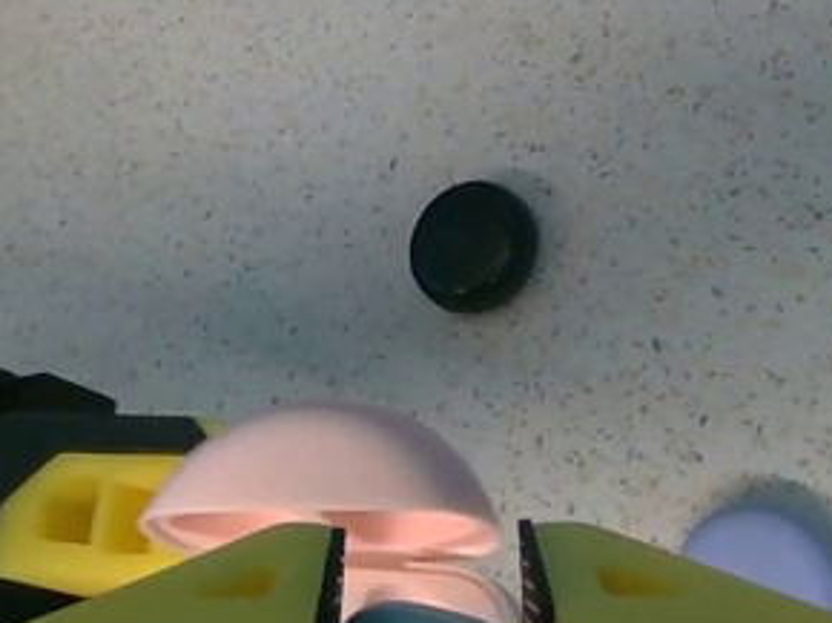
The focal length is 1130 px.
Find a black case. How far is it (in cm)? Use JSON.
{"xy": [477, 242], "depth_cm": 40.2}
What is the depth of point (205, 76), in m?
0.54
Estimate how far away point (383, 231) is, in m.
0.45
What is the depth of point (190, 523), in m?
0.15
